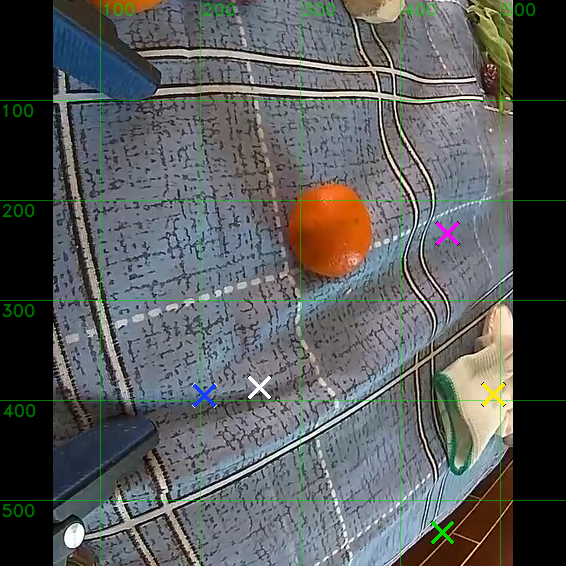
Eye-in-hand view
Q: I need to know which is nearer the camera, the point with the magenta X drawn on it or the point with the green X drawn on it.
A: point with the magenta X drawn on it
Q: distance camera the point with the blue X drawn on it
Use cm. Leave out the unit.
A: 11.7
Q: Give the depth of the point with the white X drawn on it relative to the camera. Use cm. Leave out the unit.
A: 12.9
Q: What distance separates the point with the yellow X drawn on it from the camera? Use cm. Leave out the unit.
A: 20.6
